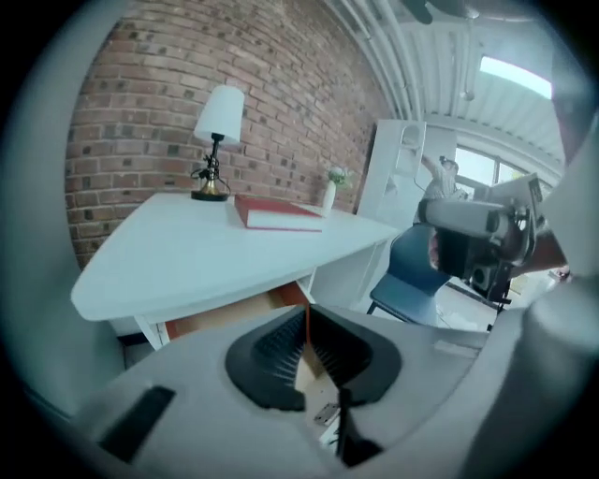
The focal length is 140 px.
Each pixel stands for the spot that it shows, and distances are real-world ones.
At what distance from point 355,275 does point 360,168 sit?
1.283m

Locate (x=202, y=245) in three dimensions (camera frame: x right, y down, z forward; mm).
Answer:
(-125, 8, 156)

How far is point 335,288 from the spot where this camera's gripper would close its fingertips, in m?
0.773

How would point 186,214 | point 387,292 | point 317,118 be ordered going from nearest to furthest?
point 186,214, point 387,292, point 317,118

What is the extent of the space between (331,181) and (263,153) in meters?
0.509

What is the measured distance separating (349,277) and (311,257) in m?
0.660

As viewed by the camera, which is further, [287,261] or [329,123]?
[329,123]

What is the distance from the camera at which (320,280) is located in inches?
33.06

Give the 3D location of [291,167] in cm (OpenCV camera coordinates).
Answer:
(-6.6, -44.7, 82.7)

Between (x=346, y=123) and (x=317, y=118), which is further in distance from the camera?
(x=346, y=123)

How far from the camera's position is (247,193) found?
2.275 ft

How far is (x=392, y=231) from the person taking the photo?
0.789m

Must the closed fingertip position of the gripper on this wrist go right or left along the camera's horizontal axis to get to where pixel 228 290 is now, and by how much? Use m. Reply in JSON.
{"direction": "left", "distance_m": 0.076}

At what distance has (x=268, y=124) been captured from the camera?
60.8 centimetres

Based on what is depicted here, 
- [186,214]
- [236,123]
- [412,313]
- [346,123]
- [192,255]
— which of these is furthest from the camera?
[346,123]

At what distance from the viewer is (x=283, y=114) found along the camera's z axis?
0.631 m

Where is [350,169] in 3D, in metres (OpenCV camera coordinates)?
(0.494, -0.710, 1.317)

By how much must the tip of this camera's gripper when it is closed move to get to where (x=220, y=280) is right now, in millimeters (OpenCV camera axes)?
(-82, -16, 6)

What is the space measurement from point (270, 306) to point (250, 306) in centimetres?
5.4

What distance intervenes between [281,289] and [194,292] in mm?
304

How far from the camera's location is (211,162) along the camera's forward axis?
0.401 meters

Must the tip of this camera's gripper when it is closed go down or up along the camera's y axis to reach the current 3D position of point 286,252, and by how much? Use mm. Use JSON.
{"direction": "up", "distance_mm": 35}

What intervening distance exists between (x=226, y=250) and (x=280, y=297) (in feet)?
0.895

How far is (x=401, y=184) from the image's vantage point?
65.75 inches

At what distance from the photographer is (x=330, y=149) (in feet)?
3.290

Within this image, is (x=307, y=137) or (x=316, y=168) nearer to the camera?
(x=307, y=137)

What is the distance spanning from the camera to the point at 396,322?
6.3 cm
